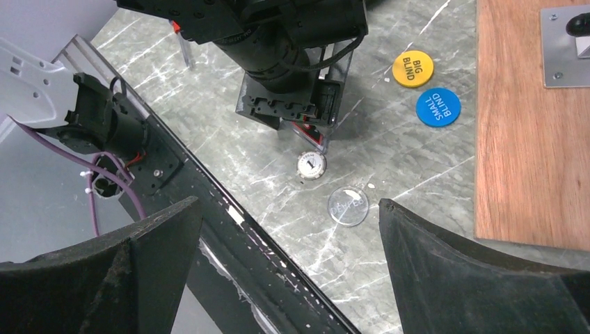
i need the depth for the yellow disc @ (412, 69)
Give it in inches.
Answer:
~15.2 in
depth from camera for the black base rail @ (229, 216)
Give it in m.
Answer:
~0.414 m
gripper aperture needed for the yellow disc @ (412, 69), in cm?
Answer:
~5.1 cm
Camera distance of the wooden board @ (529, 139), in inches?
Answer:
~12.7 in
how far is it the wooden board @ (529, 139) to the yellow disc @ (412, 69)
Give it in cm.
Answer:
~15.3 cm
